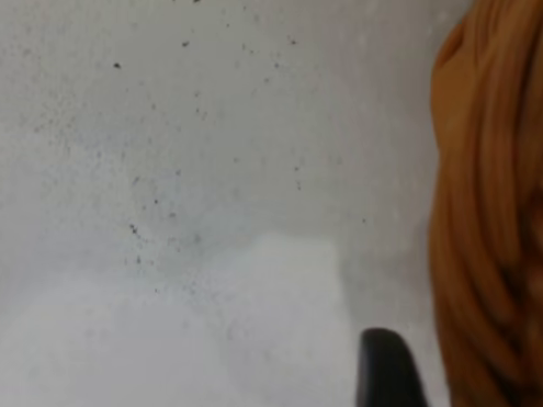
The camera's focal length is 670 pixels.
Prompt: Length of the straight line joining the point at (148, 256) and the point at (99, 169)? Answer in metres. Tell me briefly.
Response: Close to 0.029 meters.

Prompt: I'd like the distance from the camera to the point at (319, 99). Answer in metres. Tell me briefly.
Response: Around 0.177 meters.

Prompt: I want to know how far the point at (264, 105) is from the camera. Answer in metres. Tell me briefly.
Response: Roughly 0.175 meters from the viewpoint.

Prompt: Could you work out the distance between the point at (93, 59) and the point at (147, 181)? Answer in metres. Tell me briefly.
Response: Best guess: 0.034 meters.

